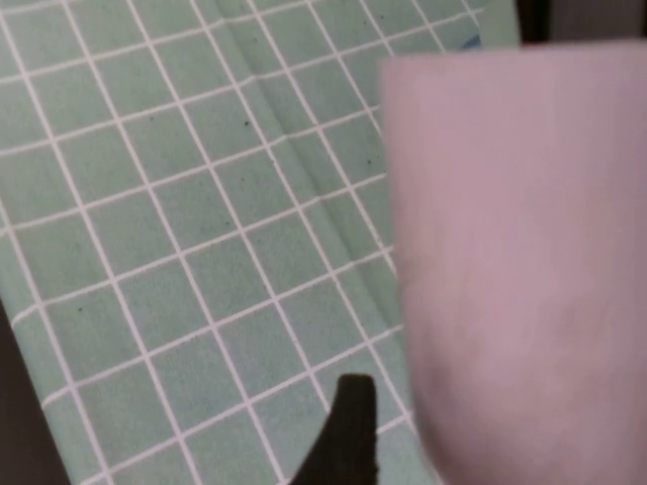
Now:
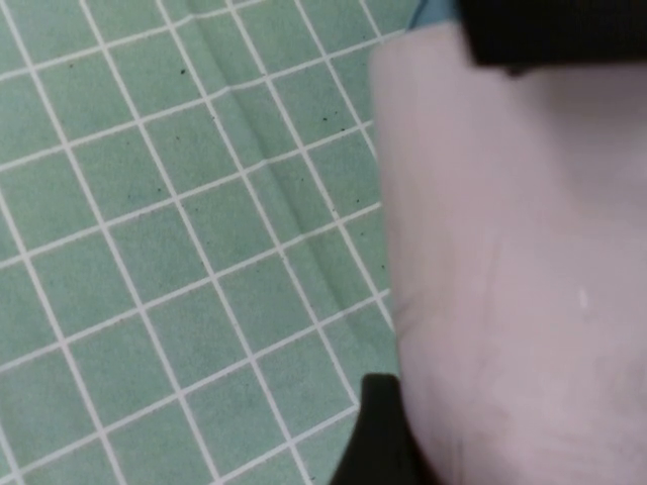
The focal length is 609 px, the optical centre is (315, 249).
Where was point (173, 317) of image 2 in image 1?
[241, 334]
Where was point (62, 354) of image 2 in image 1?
[145, 366]
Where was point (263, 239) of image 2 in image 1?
[318, 266]
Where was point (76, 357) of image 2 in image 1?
[157, 369]
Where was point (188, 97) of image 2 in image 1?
[251, 144]
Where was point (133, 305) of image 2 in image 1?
[206, 323]
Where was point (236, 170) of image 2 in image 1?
[293, 205]
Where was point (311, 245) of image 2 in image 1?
[360, 270]
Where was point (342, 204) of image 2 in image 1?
[387, 235]
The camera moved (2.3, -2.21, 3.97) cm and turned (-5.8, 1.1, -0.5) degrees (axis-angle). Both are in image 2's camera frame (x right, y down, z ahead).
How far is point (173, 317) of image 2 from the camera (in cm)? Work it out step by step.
Same point in image 1: (241, 334)
Lens distortion: small
Corrected for the turn = (241, 334) rotated by (5.8, -1.1, 0.5) degrees = (229, 271)
Shift in x = 229 − 173 = 56 px
Pixels from centre = 229 − 315 = -86 px
Depth = (focal length × move right − pixels from centre × move ahead) ÷ shift = (609 × 2.3 − (-86) × 3.97) ÷ 56 = (1400.7 − (-341.42)) ÷ 56 = 1742.12 ÷ 56 = 31.1 cm
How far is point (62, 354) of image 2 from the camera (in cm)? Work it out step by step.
Same point in image 1: (145, 366)
Lens distortion: small
Corrected for the turn = (145, 366) rotated by (5.8, -1.1, 0.5) degrees = (134, 302)
Shift in x = 134 − 62 = 72 px
Pixels from centre = 134 − 315 = -181 px
Depth = (focal length × move right − pixels from centre × move ahead) ÷ shift = (609 × 2.3 − (-181) × 3.97) ÷ 72 = (1400.7 − (-718.57)) ÷ 72 = 2119.27 ÷ 72 = 29.4 cm
